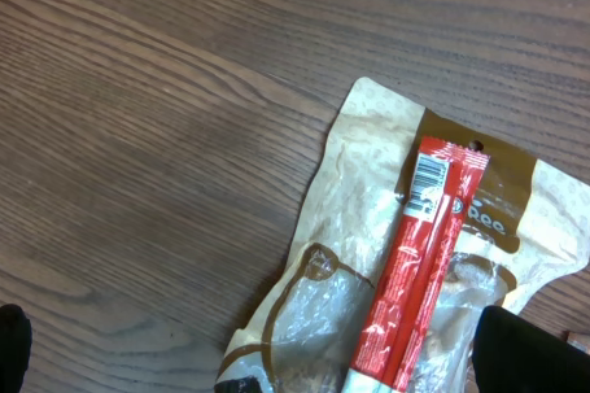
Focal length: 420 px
the red stick-shaped packet at pixel <450, 166> distance from viewpoint:
0.21 m
the red stick-shaped packet at pixel <450, 166> sideways distance from gripper:
0.10 m right
